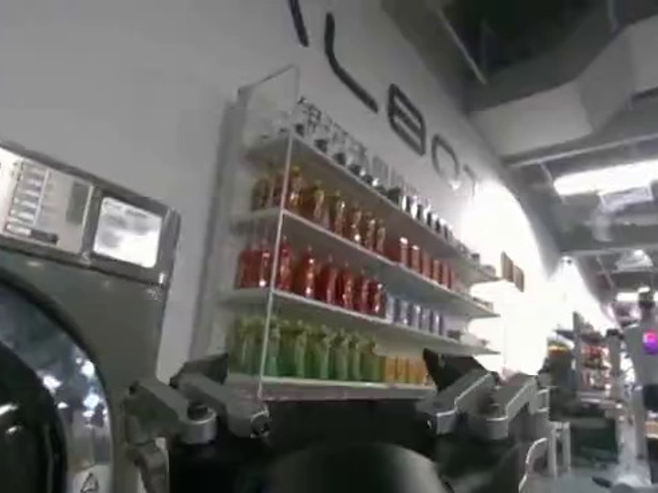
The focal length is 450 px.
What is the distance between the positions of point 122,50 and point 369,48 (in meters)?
1.96

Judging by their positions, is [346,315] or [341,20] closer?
[346,315]

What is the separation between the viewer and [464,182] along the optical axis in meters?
4.31

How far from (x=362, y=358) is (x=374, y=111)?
175.0 centimetres

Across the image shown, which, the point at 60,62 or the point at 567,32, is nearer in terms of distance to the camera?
the point at 60,62

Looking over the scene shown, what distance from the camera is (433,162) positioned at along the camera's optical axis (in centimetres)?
377.6

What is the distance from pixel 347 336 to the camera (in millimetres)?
2052

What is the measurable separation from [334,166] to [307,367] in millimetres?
862

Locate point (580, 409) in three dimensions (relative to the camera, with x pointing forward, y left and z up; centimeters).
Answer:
(479.4, -268.8, -174.1)

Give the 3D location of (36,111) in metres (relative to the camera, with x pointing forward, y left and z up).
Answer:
(1.332, 0.906, 0.416)

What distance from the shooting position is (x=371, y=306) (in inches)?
86.97

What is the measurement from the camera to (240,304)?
1748mm

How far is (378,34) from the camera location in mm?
3267

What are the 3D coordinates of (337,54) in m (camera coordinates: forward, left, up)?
(2.775, -0.046, 1.190)

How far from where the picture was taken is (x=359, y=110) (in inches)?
115.06

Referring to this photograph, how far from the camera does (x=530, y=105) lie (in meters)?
4.33

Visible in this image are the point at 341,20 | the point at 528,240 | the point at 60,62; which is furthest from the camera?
the point at 528,240

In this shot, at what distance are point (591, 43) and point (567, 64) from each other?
0.800ft

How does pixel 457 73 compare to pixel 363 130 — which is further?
pixel 457 73

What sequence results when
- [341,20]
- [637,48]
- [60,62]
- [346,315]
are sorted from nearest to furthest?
1. [60,62]
2. [346,315]
3. [341,20]
4. [637,48]

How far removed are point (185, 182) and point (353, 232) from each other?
0.81 metres

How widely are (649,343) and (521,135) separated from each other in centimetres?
260.1

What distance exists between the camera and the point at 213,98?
192.4 cm
